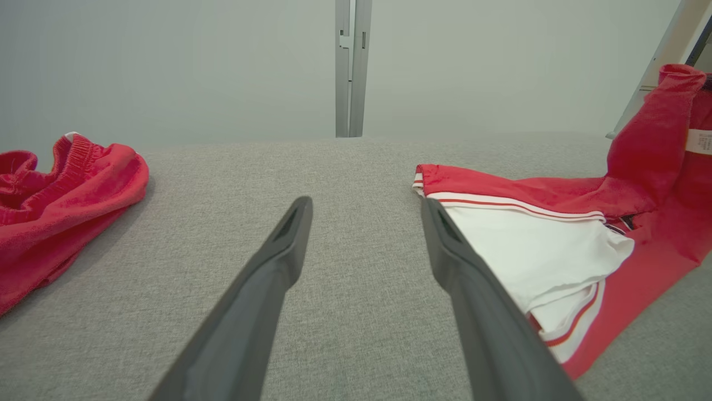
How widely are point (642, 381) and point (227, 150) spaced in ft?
1.568

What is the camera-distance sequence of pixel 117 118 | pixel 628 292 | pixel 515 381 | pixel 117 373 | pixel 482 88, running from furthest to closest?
pixel 482 88
pixel 117 118
pixel 628 292
pixel 117 373
pixel 515 381

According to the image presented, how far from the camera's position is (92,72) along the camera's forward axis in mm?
557

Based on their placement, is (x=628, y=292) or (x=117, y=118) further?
(x=117, y=118)

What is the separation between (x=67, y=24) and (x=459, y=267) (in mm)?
821

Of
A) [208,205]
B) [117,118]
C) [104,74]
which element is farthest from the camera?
[117,118]

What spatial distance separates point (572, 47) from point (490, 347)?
101.8 centimetres

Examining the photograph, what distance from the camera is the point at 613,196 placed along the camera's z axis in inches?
10.64

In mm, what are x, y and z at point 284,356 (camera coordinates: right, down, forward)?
(-44, 102, 166)

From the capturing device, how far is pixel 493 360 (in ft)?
0.181

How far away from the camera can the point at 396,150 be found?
1.328ft

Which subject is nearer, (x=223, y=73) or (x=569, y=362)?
(x=569, y=362)

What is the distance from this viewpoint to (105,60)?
552 millimetres

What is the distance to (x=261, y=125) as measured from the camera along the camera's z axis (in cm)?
70.0

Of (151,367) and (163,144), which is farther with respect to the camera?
(163,144)

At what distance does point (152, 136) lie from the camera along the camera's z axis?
2.157 ft

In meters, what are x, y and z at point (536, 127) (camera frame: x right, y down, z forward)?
(0.598, -0.213, 0.886)

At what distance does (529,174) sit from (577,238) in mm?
155

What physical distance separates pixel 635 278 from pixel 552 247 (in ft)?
0.236

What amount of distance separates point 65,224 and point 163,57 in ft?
1.756

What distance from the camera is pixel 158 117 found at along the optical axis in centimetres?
63.7

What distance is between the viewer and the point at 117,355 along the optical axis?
15.9cm

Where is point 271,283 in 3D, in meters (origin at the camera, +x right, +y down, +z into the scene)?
(-0.022, 0.024, 0.071)
